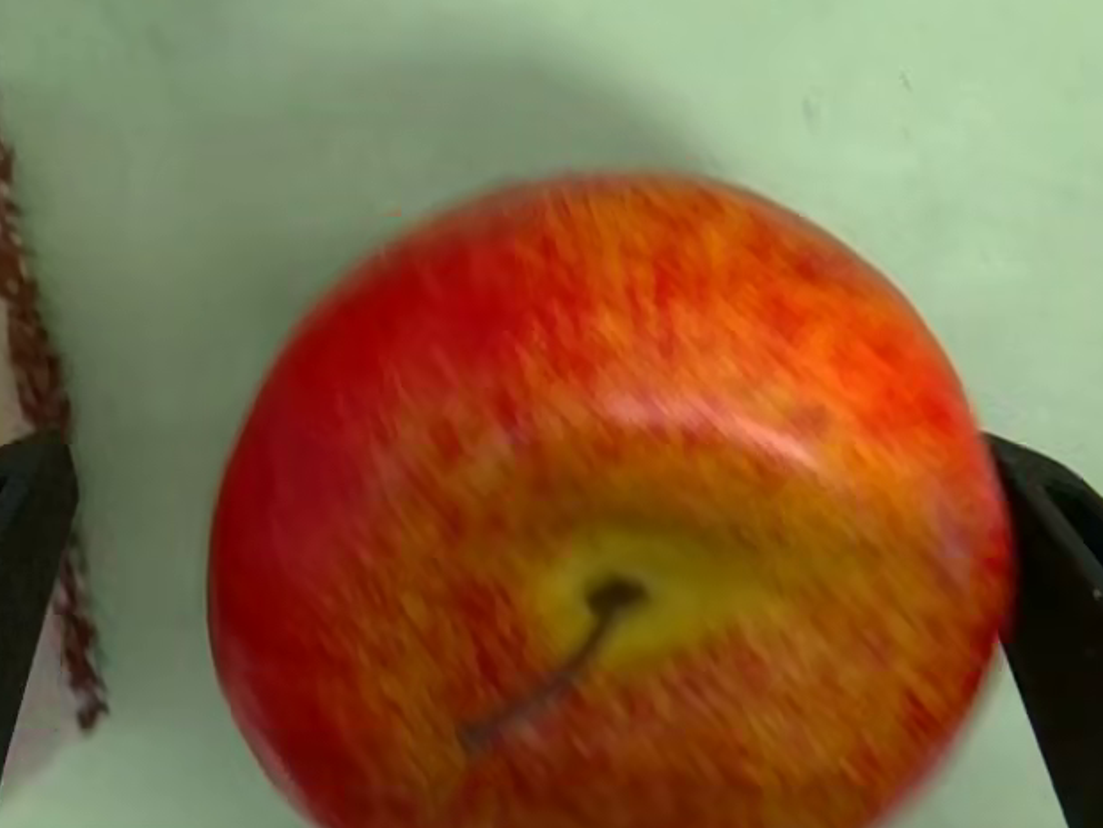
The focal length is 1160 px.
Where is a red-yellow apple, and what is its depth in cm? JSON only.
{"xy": [610, 521], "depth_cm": 8.7}
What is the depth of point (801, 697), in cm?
9.1
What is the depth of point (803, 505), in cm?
8.6
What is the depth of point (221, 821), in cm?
18.6
